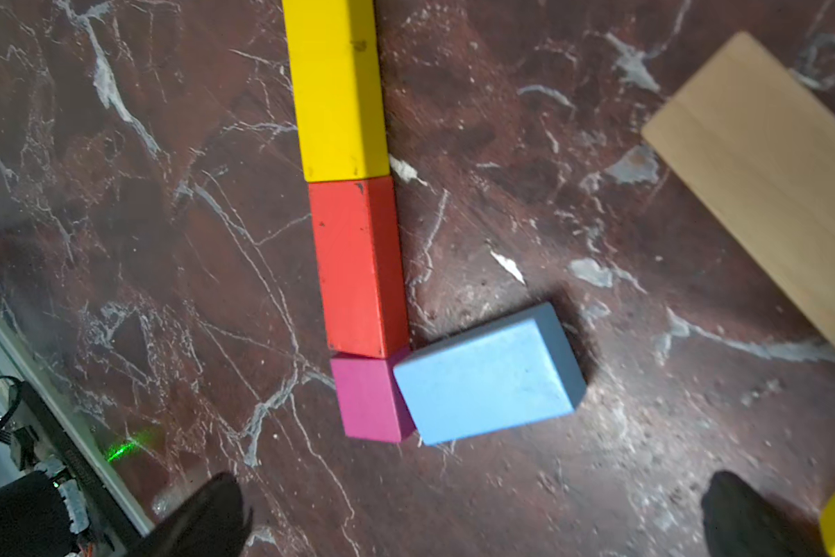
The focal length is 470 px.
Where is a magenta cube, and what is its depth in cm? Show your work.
Location: (377, 419)
Endpoints: (370, 357), (378, 440)
Size in pixels = sqrt((378 - 370)^2 + (440 - 357)^2) = 83 px
Physical size ≈ 3.0 cm
Depth = focal length * physical size / size in pixels = 470 * 3.0 / 83 = 17.0 cm
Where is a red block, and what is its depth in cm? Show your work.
Location: (353, 210)
Endpoints: (350, 181), (370, 356)
Size in pixels = sqrt((370 - 350)^2 + (356 - 181)^2) = 176 px
Physical size ≈ 6.0 cm
Depth = focal length * physical size / size in pixels = 470 * 6.0 / 176 = 16.0 cm
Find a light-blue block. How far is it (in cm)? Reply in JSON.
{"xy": [497, 378], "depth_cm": 14.7}
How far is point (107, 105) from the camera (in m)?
0.258
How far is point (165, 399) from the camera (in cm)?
28.1
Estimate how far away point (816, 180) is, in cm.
10.0
